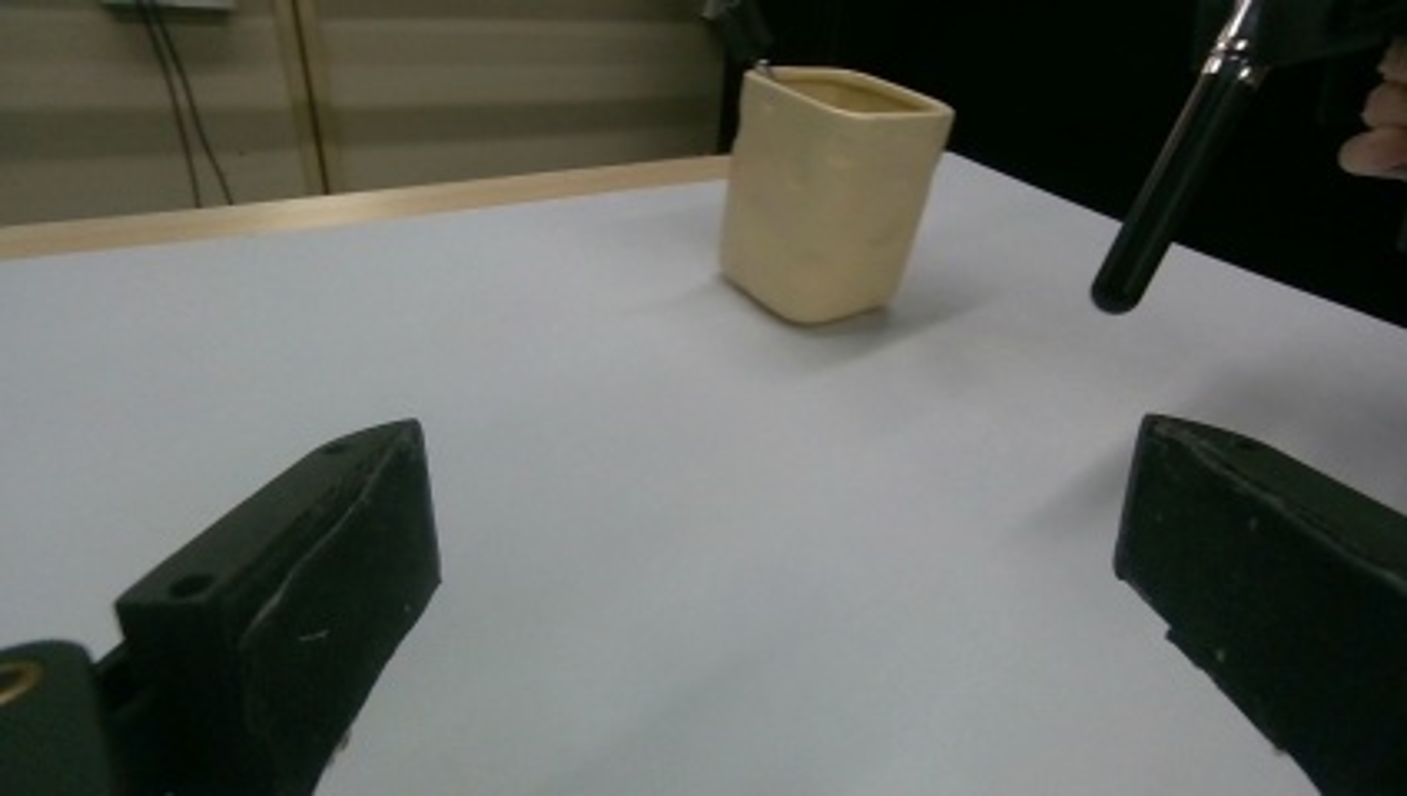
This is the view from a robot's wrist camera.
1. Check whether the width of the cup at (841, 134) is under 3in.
No.
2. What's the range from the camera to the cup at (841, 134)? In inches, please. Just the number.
12.2
